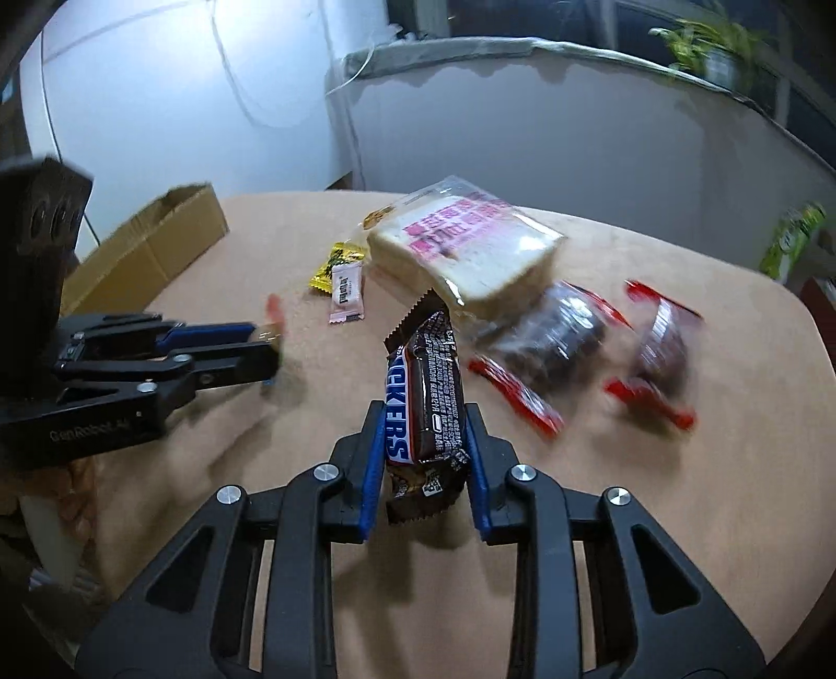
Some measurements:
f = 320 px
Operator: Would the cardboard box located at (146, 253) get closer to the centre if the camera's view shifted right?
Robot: no
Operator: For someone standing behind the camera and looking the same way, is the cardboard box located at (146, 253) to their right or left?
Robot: left
